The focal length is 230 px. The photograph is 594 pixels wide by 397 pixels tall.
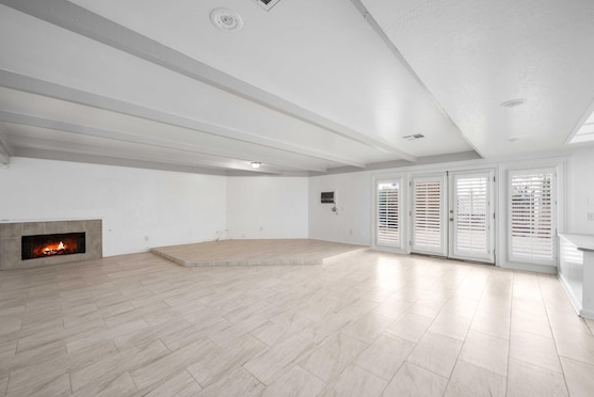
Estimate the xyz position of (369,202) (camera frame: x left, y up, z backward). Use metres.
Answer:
(-2.20, -0.14, -6.89)

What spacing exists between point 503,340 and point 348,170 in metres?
5.73

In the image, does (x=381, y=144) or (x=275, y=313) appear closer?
(x=275, y=313)

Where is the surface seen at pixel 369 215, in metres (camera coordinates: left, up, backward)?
(-2.20, -0.52, -6.86)

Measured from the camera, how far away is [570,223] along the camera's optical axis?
13.4 feet

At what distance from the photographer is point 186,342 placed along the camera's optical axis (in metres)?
2.20

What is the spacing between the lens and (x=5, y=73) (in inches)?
89.4

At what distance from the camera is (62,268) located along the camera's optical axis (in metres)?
4.98

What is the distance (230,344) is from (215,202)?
658cm

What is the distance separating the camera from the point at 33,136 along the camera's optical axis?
4.38 meters

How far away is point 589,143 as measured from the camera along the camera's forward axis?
390cm

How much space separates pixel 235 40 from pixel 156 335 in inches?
110

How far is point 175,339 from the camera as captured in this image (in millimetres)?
2240

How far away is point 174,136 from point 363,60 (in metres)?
3.57

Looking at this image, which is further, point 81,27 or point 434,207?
point 434,207

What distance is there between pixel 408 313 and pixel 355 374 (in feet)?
4.47

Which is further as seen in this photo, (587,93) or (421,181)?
(421,181)

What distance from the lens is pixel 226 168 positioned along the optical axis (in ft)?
26.1

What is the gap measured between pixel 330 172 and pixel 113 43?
6642 mm

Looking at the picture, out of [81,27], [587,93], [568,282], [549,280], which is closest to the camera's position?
[81,27]

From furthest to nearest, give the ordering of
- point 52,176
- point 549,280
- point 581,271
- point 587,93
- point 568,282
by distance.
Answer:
1. point 52,176
2. point 549,280
3. point 568,282
4. point 581,271
5. point 587,93

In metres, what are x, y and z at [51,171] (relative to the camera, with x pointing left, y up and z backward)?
(5.51, 0.59, -5.42)

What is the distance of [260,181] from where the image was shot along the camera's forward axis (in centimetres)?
844
